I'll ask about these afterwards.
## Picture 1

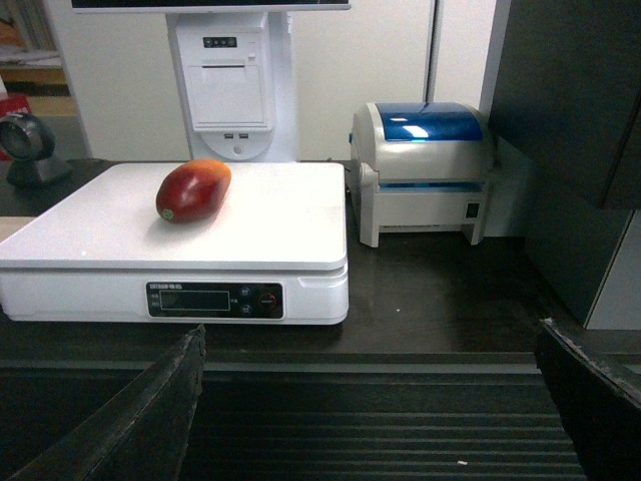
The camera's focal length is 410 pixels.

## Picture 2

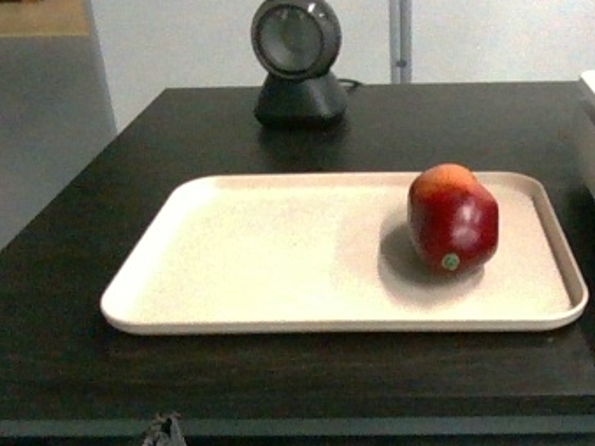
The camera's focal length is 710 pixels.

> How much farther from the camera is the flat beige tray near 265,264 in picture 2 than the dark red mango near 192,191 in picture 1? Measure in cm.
8.6 centimeters.
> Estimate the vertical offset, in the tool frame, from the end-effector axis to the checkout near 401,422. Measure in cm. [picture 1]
Down 30.9 centimeters.
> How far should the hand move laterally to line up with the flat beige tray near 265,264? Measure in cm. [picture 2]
Left 9.9 centimeters.
